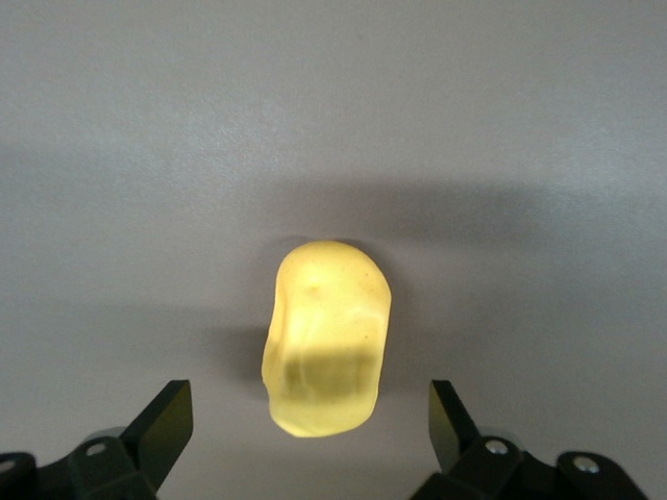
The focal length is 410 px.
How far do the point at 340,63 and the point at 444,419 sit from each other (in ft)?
0.52

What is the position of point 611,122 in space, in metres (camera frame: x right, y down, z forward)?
(0.132, -0.064, 0.193)

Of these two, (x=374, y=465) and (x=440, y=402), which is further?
(x=374, y=465)

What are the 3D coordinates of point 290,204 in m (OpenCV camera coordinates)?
(-0.023, -0.025, 0.200)

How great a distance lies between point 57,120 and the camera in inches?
7.60

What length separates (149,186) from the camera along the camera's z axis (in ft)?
0.65

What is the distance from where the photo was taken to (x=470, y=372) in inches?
8.48

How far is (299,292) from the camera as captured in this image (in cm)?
16.7

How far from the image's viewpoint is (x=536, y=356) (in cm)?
21.4

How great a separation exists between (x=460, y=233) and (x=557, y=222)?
0.161ft

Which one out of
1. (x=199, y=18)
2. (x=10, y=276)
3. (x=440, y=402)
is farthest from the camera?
(x=10, y=276)

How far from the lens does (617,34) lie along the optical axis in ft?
0.61

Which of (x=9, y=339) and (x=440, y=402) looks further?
(x=9, y=339)

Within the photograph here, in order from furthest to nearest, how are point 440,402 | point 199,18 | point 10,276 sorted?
point 10,276
point 199,18
point 440,402

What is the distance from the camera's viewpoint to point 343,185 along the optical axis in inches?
7.83

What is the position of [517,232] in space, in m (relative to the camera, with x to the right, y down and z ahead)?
(0.091, -0.011, 0.203)

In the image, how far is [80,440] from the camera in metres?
0.22

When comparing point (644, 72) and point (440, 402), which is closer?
point (440, 402)

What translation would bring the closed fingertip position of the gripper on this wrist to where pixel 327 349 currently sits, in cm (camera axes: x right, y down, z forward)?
(0.7, -2.3, 0.4)

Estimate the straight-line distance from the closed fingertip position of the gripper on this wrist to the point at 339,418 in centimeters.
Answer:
1.8

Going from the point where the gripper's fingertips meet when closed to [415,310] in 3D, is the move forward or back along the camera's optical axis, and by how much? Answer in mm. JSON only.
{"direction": "forward", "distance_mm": 45}

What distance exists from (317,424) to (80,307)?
0.14m

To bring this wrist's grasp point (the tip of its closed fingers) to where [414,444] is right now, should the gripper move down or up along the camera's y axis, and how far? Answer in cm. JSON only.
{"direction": "down", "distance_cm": 4.3}

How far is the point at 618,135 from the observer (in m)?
0.19

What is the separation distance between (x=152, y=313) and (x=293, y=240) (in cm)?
8.4

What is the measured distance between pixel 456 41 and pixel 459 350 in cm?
15.3

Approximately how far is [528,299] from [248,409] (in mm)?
160
